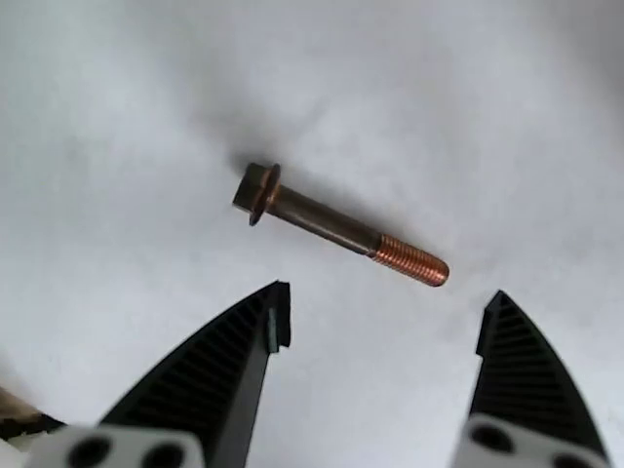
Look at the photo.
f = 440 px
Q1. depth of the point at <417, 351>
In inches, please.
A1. 6.9

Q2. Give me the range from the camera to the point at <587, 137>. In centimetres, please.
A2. 13.1

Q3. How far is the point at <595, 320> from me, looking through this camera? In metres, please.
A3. 0.160

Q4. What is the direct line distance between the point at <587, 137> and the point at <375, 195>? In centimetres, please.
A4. 6.4

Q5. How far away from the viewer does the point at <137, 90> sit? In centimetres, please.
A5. 13.8

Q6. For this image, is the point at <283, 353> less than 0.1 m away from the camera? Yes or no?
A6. no

